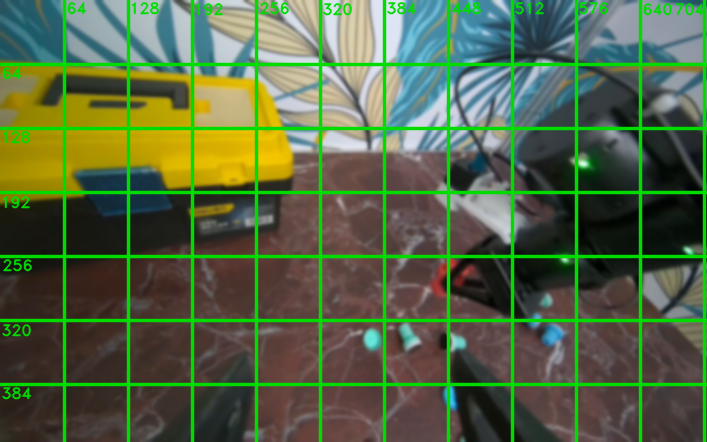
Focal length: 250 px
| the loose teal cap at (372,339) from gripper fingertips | 11 inches. |
